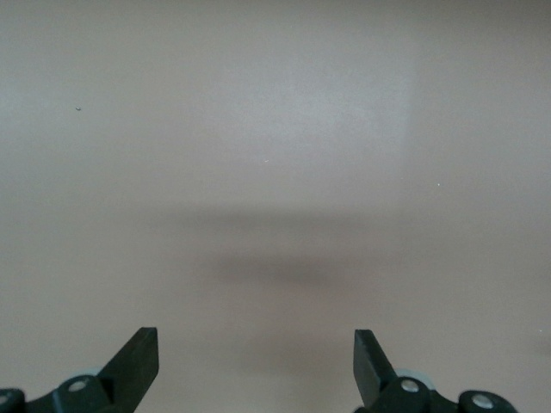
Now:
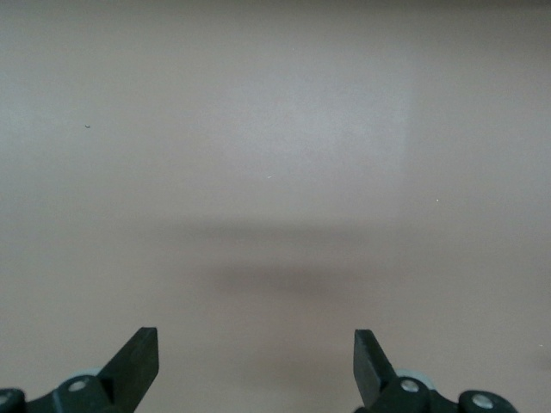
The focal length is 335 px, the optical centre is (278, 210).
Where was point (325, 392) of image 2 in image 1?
[324, 380]
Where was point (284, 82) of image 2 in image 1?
[281, 62]
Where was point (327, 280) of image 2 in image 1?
[326, 266]
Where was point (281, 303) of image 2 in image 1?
[279, 290]
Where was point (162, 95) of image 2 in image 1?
[155, 76]
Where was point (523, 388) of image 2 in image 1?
[524, 375]
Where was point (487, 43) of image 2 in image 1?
[494, 19]
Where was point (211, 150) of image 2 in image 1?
[206, 133]
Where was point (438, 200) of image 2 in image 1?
[440, 184]
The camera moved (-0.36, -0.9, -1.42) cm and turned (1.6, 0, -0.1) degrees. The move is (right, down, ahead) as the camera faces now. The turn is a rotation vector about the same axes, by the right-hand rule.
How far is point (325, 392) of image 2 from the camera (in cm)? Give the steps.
Match in image 1: (324, 380)
Lens distortion: small
Without the rotation = (324, 380) rotated by (-1.6, 0, 0.1) degrees = (324, 392)
Shift in x = 324 - 325 = -1 px, too small to triangulate
Estimated depth ≈ 58.9 cm
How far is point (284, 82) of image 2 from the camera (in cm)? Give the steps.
Match in image 1: (281, 62)
Lens distortion: small
Without the rotation = (281, 62) rotated by (-1.6, 0, 0.1) degrees = (281, 73)
Shift in y = 73 - 82 = -9 px, too small to triangulate
Estimated depth ≈ 51.9 cm
